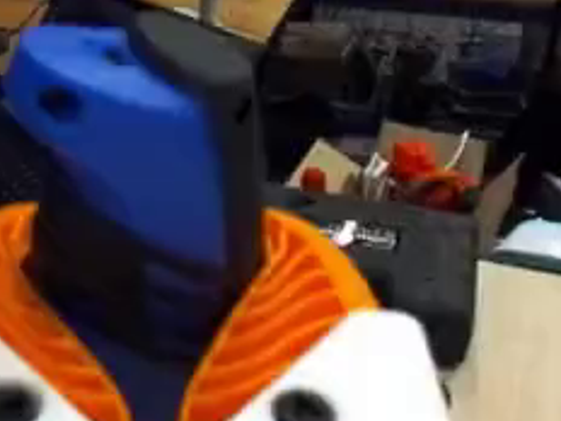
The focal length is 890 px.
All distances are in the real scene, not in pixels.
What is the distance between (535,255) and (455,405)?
0.961 ft

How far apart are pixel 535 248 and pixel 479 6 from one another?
1.085 meters

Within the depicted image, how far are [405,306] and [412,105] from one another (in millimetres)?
1987

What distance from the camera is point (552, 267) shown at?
1.000 meters

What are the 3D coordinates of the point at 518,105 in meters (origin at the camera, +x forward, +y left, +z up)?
(2.668, -0.666, 0.305)

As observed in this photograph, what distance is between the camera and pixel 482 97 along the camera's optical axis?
105.35 inches

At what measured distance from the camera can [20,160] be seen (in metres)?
1.019

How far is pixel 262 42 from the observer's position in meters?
1.586

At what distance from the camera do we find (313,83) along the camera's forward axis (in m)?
2.652

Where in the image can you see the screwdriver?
(141, 197)

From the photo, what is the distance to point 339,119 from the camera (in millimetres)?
2633

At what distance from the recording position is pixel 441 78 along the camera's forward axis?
8.930 ft

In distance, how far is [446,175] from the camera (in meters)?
1.220

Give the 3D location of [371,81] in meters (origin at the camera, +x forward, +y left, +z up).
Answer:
(2.726, -0.264, 0.391)
